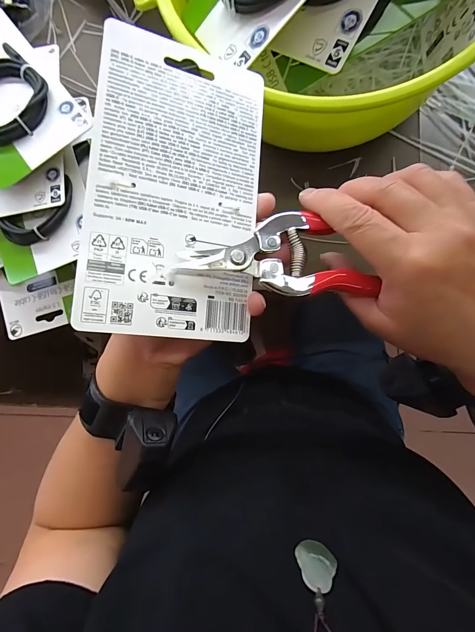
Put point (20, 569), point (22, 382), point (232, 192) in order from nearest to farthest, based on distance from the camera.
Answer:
point (232, 192) → point (20, 569) → point (22, 382)

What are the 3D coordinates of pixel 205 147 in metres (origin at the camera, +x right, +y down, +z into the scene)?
(-0.020, -0.105, 0.198)

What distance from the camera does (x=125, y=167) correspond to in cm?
18.1

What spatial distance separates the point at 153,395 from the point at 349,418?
0.20 metres

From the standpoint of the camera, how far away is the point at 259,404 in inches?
14.71

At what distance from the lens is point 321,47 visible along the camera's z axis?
23.6cm

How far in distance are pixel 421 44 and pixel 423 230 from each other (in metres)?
0.24

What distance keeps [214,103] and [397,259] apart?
0.15m

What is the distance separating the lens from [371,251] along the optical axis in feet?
0.54

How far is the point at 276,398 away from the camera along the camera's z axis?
37.5cm

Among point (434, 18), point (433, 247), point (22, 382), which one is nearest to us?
point (433, 247)

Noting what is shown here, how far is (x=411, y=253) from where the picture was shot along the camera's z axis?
0.504 ft

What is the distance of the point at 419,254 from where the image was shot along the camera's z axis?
152 mm

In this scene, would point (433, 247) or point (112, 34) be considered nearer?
point (433, 247)

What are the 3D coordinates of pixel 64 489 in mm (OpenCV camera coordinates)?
(-143, 143, 264)

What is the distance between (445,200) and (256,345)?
0.87 m

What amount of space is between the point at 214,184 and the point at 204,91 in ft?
0.19

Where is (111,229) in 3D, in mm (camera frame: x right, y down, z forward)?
(-70, -48, 177)

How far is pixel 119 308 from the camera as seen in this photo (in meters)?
0.17

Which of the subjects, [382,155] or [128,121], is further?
[382,155]

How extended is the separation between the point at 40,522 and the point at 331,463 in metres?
0.25

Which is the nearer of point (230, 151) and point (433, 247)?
point (433, 247)

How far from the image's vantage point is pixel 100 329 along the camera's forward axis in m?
0.17
